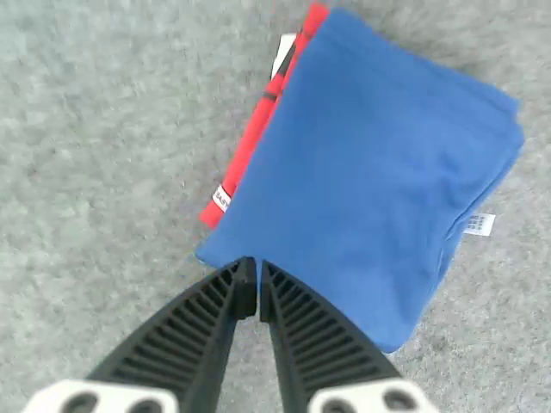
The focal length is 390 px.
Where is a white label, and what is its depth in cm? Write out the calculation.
Position in the image: (480, 223)
Endpoints: (478, 235), (481, 213)
Apparent size = √((481 − 478)² + (235 − 213)²) = 22 px
Real size ≈ 1.4 cm
Distance from the camera = focal length × real size / apparent size = 390 × 1.4 / 22 = 24.8 cm
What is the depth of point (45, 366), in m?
0.265
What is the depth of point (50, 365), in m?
0.265
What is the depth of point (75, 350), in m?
0.267
